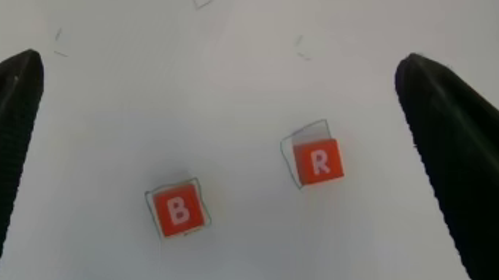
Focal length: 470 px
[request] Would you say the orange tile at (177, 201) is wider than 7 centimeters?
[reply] no
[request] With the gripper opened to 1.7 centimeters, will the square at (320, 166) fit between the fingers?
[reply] no
